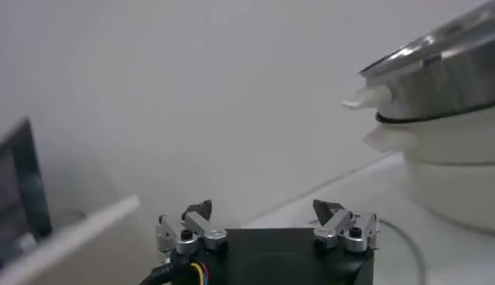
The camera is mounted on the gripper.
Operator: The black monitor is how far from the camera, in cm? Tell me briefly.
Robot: It's roughly 47.2 centimetres from the lens.
